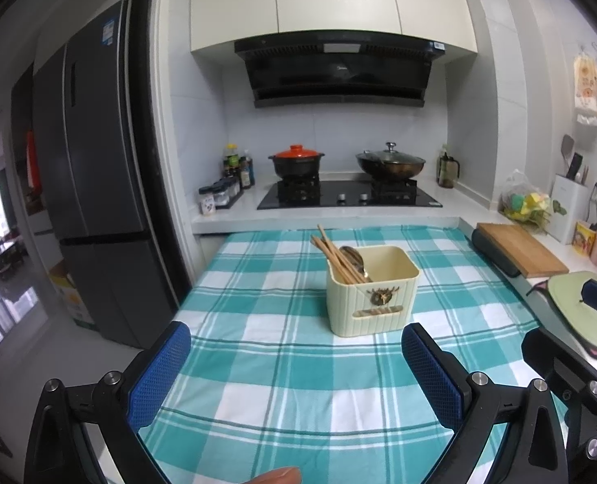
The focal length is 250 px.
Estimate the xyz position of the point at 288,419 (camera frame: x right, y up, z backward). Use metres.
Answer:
(-0.013, -0.256, -0.297)

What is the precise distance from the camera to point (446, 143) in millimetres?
1191

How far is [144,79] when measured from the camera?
0.60 m

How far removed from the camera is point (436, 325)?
43.5 centimetres

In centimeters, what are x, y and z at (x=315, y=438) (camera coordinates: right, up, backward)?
(2.4, -26.8, -26.8)

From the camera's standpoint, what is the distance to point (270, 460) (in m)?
0.24

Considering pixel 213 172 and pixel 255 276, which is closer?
pixel 255 276

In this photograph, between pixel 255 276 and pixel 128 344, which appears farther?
pixel 128 344

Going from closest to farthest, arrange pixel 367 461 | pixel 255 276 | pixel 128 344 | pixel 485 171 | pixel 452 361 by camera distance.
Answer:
1. pixel 452 361
2. pixel 367 461
3. pixel 255 276
4. pixel 485 171
5. pixel 128 344

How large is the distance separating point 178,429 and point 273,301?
1.125 feet

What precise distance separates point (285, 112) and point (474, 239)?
42.45 inches

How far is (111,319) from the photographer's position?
3.798 ft

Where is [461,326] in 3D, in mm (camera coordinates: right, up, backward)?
(338, -170, -420)

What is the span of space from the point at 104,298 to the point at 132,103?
105.4 cm

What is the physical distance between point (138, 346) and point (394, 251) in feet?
5.04

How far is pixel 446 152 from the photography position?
117.2 cm

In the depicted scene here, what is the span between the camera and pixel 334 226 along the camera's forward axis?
2.825 ft

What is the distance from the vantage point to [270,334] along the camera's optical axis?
460mm

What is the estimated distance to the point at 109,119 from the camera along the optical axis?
2.194 ft

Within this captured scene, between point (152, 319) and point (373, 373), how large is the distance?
1.14m

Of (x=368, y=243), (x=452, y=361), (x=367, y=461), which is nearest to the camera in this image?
(x=452, y=361)

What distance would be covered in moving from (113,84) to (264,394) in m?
1.08
